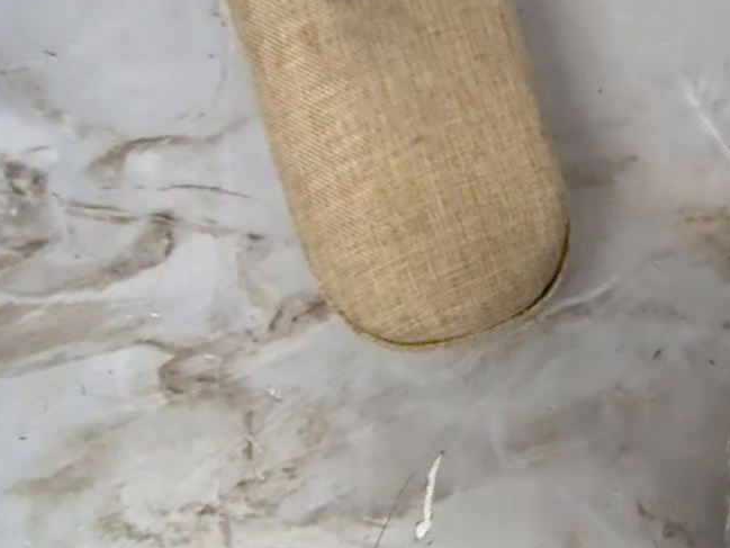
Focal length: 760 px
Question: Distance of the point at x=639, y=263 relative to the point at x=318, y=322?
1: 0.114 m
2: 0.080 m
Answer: 2

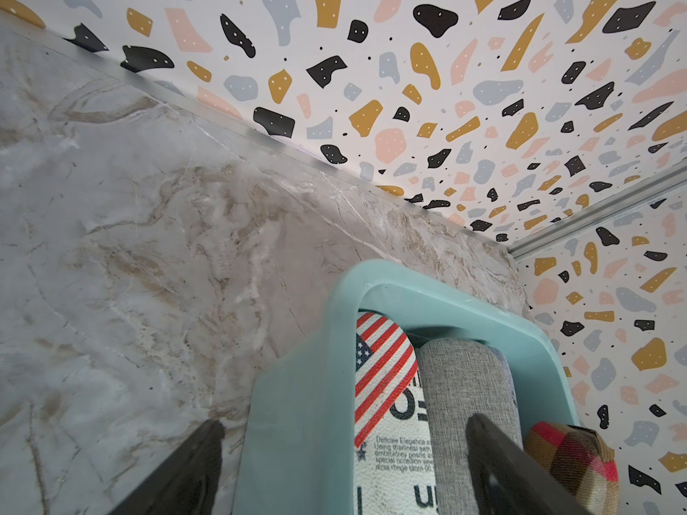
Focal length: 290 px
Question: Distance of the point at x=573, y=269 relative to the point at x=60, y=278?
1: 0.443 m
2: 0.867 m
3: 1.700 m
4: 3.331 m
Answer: 2

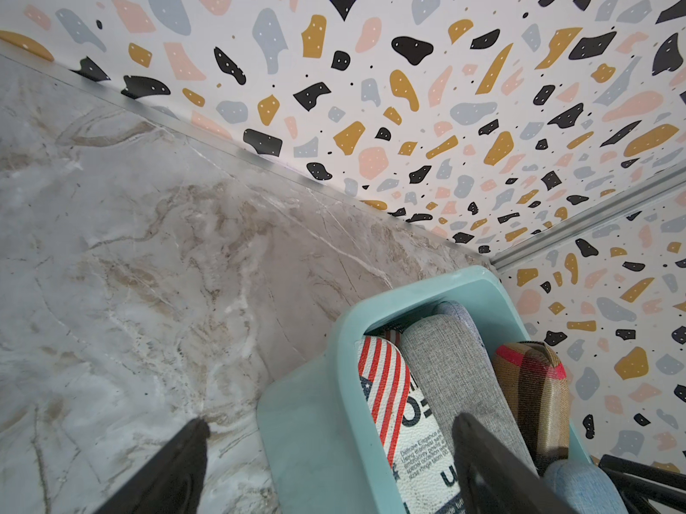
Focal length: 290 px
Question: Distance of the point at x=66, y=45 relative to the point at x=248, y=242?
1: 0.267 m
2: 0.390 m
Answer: 1

